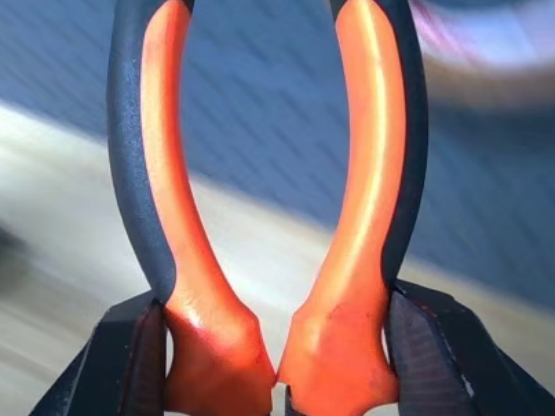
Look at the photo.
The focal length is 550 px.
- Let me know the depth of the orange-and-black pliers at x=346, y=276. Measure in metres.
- Approximately 0.091 metres
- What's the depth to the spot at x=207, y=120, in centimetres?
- Approximately 29.6 centimetres
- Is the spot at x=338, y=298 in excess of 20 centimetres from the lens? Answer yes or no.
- No
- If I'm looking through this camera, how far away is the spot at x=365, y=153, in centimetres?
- Approximately 9.6 centimetres
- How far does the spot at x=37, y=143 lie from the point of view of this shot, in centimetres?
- Approximately 34.9 centimetres
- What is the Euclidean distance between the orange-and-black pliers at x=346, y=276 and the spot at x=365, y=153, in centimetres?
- Approximately 2.1 centimetres
